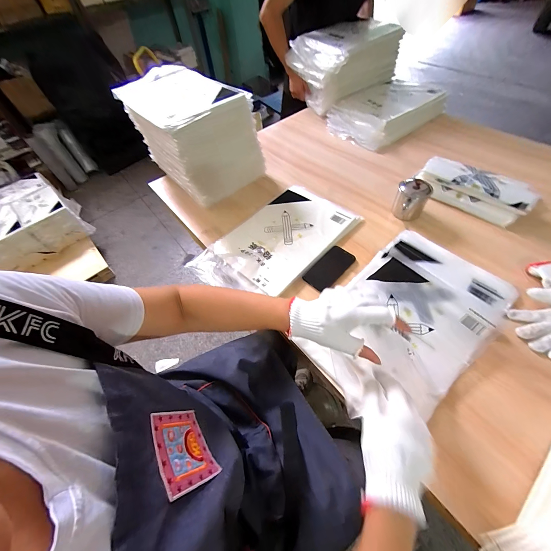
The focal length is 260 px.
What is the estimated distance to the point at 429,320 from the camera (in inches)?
23.65

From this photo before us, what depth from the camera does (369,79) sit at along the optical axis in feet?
4.177

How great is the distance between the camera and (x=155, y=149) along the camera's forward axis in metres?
0.963

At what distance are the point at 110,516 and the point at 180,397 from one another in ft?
0.483

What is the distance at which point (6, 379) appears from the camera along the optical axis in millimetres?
182

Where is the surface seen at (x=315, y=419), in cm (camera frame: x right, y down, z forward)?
(9.3, 33.1, 58.9)

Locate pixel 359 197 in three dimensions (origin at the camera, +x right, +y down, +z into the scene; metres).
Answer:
(0.295, -0.273, 0.893)

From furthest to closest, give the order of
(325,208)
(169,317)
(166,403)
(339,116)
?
(339,116)
(325,208)
(169,317)
(166,403)

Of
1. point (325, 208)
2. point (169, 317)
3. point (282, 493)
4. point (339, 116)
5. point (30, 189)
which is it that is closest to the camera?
point (169, 317)

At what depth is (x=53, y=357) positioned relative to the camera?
217 millimetres

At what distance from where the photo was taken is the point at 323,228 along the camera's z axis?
784mm

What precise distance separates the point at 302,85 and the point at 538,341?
1375mm

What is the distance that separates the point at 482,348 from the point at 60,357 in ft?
2.324

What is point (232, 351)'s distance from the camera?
635 mm

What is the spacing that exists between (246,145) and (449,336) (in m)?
0.804

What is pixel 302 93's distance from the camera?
1.314 m

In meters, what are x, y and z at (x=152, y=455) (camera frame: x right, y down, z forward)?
(-0.120, 0.174, 0.248)

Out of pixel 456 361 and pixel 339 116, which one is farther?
pixel 339 116

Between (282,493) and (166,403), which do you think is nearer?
(166,403)

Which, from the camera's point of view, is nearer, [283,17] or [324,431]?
[324,431]

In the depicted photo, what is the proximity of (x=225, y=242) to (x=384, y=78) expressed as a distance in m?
1.257

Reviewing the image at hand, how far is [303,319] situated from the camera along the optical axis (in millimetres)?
368

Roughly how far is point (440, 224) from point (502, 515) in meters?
0.675
